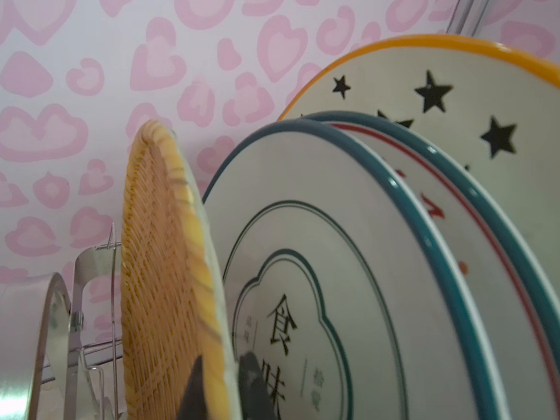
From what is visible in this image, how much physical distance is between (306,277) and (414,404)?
0.176ft

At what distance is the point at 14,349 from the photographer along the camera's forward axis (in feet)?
0.381

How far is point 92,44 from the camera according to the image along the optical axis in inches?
12.19

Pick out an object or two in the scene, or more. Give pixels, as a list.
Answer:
- yellow woven plate (162,273)

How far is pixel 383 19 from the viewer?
1.584ft

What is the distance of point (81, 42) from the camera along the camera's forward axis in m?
0.303

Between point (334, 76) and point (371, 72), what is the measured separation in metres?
0.022

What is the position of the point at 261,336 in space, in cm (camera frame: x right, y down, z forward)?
(-1.1, 5.8, 16.8)

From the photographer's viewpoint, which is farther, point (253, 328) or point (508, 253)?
point (253, 328)

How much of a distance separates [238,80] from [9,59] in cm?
25.9

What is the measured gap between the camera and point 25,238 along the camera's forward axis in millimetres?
375

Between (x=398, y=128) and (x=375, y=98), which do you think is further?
(x=375, y=98)

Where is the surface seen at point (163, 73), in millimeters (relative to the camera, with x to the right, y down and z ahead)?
(-140, -153, 364)

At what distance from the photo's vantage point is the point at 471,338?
0.082 metres

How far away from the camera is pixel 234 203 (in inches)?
7.01

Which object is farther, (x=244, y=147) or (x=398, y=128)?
(x=244, y=147)

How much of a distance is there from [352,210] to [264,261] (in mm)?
64

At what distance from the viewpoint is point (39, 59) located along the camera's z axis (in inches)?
11.40
